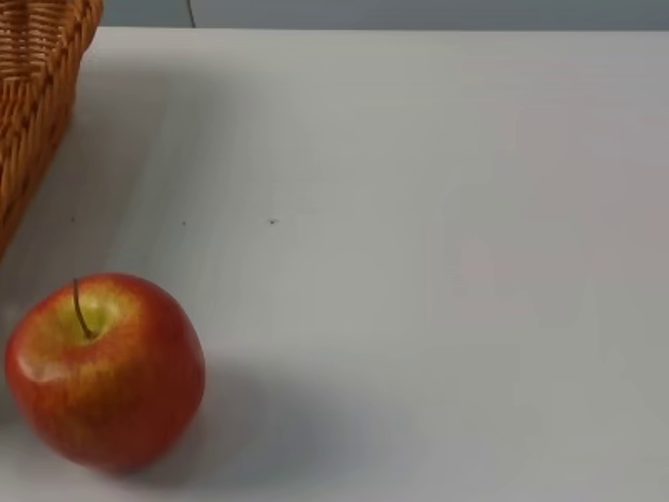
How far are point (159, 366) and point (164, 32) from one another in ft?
1.152

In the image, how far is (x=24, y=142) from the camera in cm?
54.7

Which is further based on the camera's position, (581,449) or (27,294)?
(27,294)

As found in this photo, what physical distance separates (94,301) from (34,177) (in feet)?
0.555

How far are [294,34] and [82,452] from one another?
36.9 cm

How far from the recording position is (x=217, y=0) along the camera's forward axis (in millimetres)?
910

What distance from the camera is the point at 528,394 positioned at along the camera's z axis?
0.463 m

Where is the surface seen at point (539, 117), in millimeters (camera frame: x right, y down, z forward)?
(122, -79, 606)

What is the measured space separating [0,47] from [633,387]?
1.448ft

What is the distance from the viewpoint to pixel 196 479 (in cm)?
44.6

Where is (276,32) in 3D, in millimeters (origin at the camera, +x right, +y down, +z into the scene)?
(-40, -149, 705)

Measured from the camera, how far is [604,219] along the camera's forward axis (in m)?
0.539

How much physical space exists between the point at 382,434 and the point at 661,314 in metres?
0.151

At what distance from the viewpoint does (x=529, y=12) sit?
0.864m

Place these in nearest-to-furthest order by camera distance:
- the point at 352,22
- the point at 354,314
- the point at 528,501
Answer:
the point at 528,501 < the point at 354,314 < the point at 352,22

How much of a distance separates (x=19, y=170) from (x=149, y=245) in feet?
0.251

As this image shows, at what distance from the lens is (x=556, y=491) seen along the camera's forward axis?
427mm

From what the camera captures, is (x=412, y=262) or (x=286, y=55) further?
(x=286, y=55)

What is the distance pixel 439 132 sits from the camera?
1.978 ft

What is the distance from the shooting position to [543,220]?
1.778ft

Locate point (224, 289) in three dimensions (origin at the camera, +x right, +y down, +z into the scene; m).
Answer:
(-0.057, 0.020, 0.526)

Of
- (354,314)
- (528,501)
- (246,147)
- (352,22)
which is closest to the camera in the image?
(528,501)
